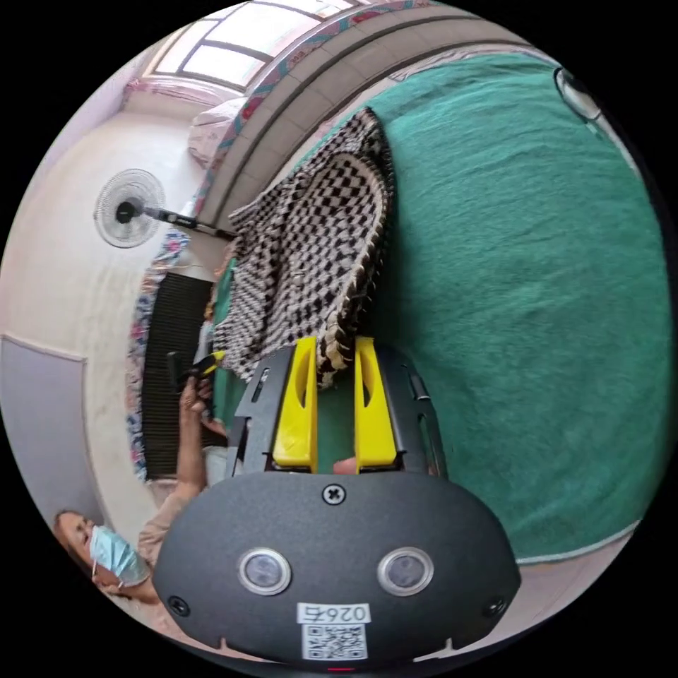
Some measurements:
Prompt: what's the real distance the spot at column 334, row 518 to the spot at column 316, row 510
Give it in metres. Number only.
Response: 0.005

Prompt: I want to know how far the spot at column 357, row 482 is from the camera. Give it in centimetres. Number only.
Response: 4.9

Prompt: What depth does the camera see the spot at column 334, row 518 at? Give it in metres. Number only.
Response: 0.041

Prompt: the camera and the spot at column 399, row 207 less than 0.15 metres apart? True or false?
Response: false

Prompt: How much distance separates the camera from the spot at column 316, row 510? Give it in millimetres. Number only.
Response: 42

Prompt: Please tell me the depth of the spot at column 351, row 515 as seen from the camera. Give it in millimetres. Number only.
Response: 41

